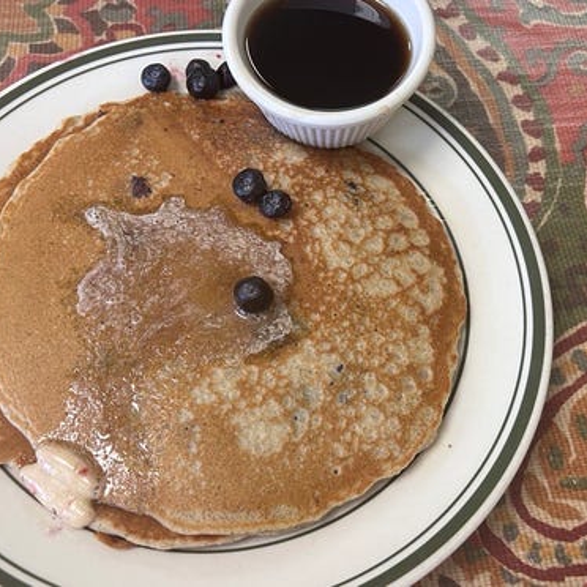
**Question:** How do the spot at pixel (261,153) and the pat of butter compare, which is closer to the camera?
(A) the pat of butter (B) the spot at pixel (261,153)
**Answer:** A

**Question:** depth from camera for the spot at pixel (46,213)
(A) 724 mm (B) 406 mm
**Answer:** B

**Question:** What depth does the camera see the multigrain pancake located at (174,336) at?
(A) 232 mm (B) 387 mm
**Answer:** B

**Question:** What is the depth value of the spot at pixel (194,422)?
(A) 45 mm (B) 377 mm (C) 91 mm (D) 185 mm
**Answer:** B

**Question:** How far are the pat of butter located at (62,483) and the multigrain pancake located at (174,336) from each other?
(A) 44 mm (B) 108 mm (C) 69 mm
**Answer:** C

**Question:** what depth is the spot at pixel (370,74) at
(A) 593 mm (B) 418 mm
**Answer:** B

**Question:** Please compute the straight-line distance between the spot at pixel (261,153) and the spot at pixel (46,213).
(A) 254 mm (B) 93 mm (C) 154 mm
**Answer:** B

